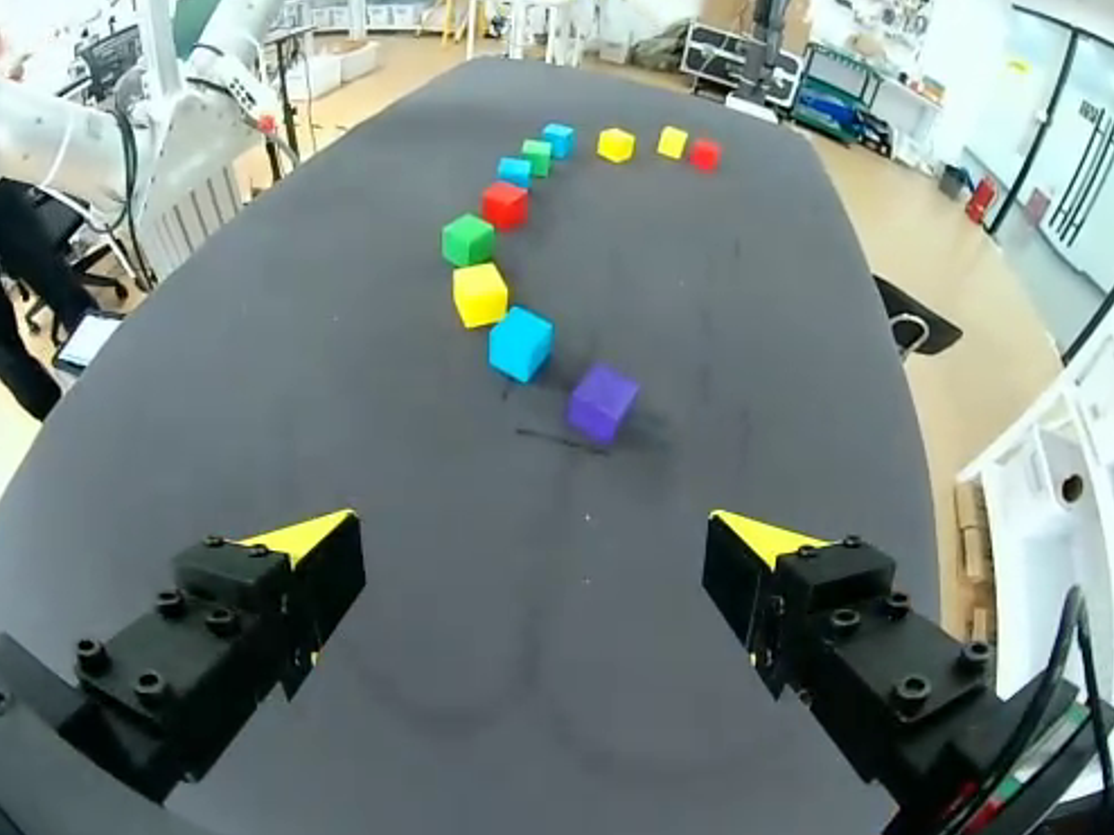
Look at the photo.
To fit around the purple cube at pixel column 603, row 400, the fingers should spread 3 cm.
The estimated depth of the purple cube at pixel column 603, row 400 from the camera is 27 cm.
